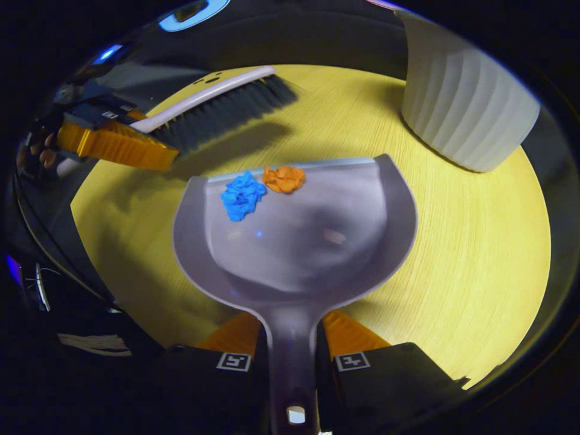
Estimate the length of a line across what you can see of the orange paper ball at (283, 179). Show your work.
Real span ≈ 3.9 cm
Opposite edges: (261, 179), (305, 179)
Span in pixels = 305 − 261 = 44 px
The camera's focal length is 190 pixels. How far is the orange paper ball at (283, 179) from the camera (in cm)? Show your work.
Distance = focal length × real span / span in pixels = 190 × 3.9 / 44 = 16.8 cm
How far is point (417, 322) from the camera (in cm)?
11.0
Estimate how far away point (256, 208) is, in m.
0.170
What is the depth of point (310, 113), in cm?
23.5
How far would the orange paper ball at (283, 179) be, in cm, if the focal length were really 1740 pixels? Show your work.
Distance = focal length × real span / span in pixels = 1740 × 3.9 / 44 = 154.2 cm
